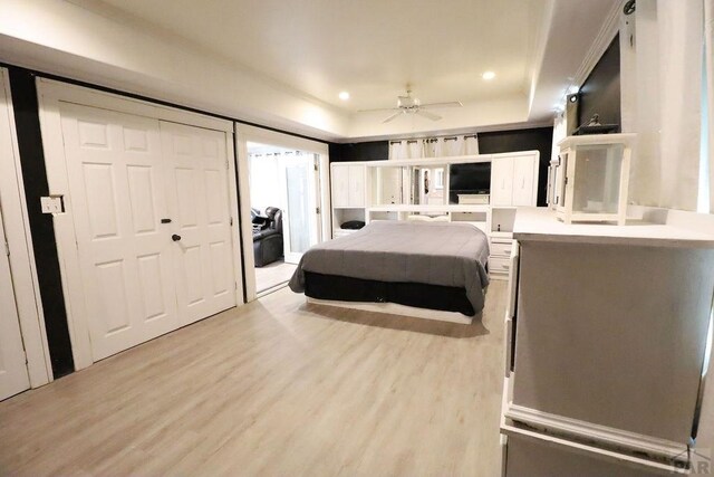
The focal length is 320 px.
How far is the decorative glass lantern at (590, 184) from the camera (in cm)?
104.4
